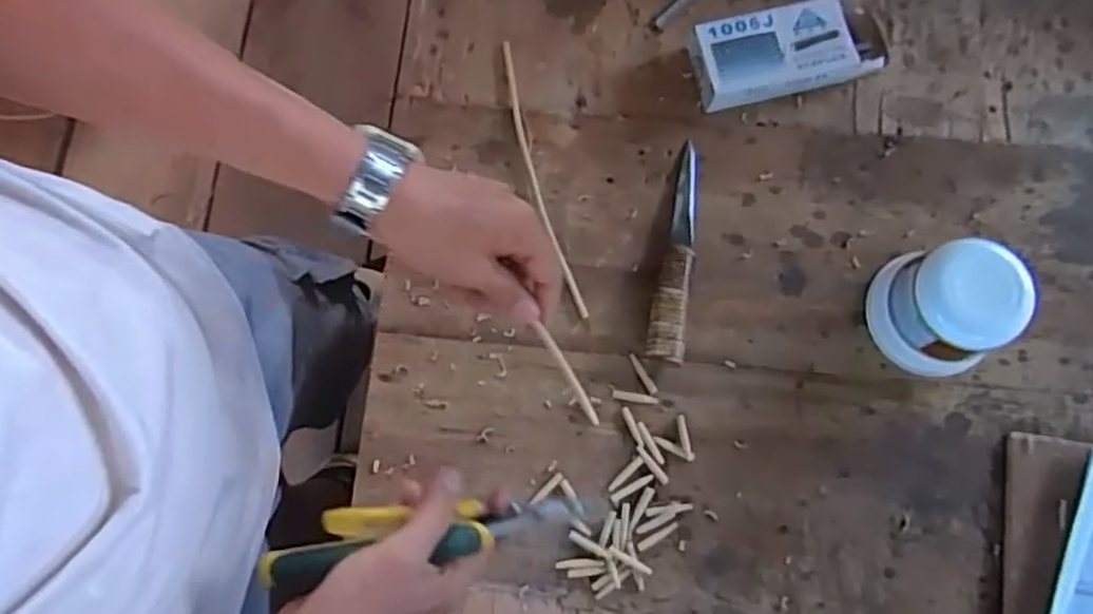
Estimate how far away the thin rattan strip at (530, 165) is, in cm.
59.1
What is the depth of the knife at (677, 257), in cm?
57.2
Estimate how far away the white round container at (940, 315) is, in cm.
52.6
